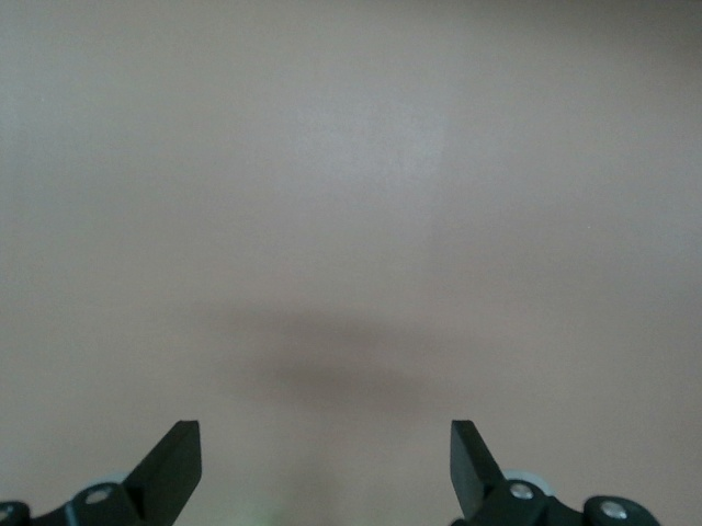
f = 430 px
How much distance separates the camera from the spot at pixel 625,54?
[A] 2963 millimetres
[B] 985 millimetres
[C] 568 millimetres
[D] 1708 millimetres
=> C
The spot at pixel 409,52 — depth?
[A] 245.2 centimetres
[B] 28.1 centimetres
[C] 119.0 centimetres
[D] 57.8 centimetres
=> D
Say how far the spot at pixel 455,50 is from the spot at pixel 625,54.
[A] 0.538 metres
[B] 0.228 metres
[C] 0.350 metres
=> B
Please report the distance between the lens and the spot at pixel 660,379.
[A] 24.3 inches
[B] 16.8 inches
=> A
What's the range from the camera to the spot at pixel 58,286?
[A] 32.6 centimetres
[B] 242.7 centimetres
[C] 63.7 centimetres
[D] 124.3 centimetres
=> C
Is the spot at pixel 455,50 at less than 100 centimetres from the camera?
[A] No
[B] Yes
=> B
